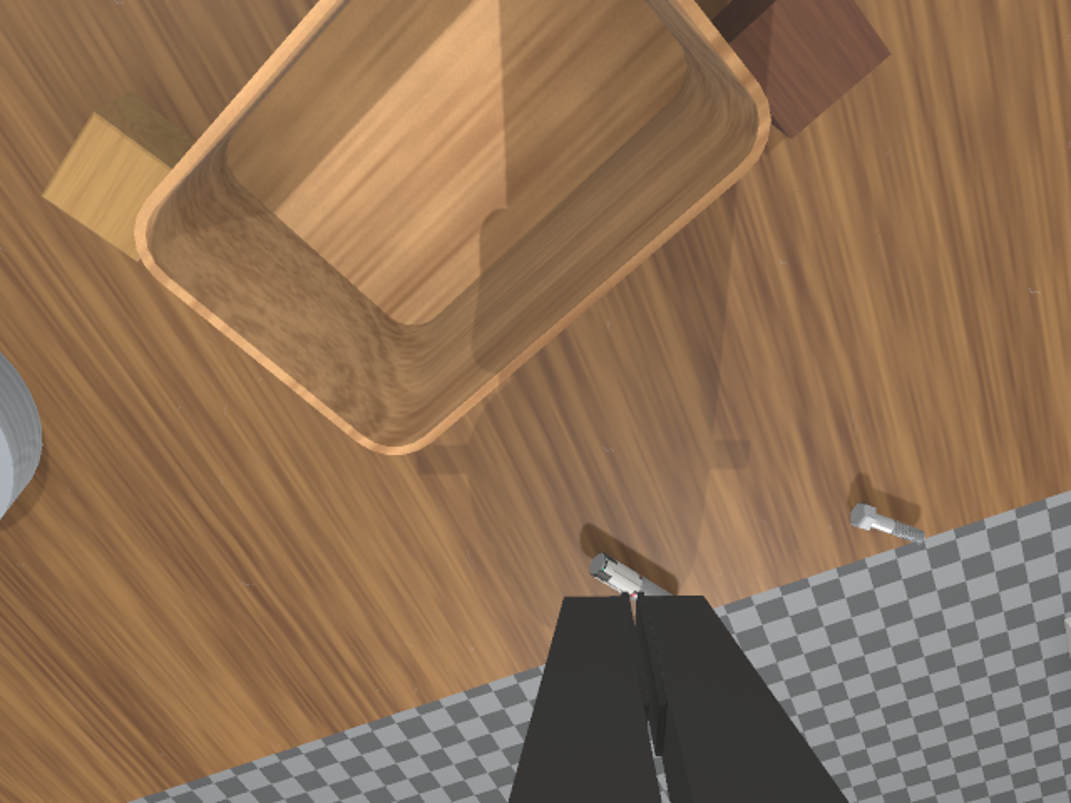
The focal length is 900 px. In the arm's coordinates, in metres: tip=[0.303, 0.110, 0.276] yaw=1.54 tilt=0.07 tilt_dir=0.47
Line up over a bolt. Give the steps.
Bolt: at (884, 524)
Spot straight below the gripper: (528, 143)
Error right in the image ~ 0.141 m
Error up in the image ~ -0.152 m
Image right, in the arm's axes = (cos(yaw), sin(yaw)) = (cos(1.54), sin(1.54)) = (0.031, 1.000)
Image up, in the arm's axes = (-sin(yaw), cos(yaw)) = (-1.000, 0.031)
Move = error right * image right + error up * image up = 0.141 * (0.031, 1.000) + (-0.152) * (-1.000, 0.031) = (0.156, 0.136) m
New position = tip + move = (0.303, 0.110) + (0.156, 0.136) = (0.459, 0.246) m
Distance to move = sqrt(0.156**2 + 0.136**2) = 0.207 m
Lined up to begin with (within 0.02 m)? 0.207 >= 0.02, so no
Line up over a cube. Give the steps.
Cube: at (802, 52)
Spot straight below the gripper: (528, 143)
Error right in the image ~ 0.074 m
Error up in the image ~ 0.029 m
Image right, in the arm's axes = (cos(yaw), sin(yaw)) = (cos(1.54), sin(1.54)) = (0.031, 1.000)
Image up, in the arm's axes = (-sin(yaw), cos(yaw)) = (-1.000, 0.031)
Move = error right * image right + error up * image up = 0.074 * (0.031, 1.000) + 0.029 * (-1.000, 0.031) = (-0.027, 0.075) m
New position = tip + move = (0.303, 0.110) + (-0.027, 0.075) = (0.276, 0.185) m
Distance to move = sqrt((-0.027)**2 + 0.075**2) = 0.080 m
Lined up to begin with (within 0.02 m)? 0.080 >= 0.02, so no
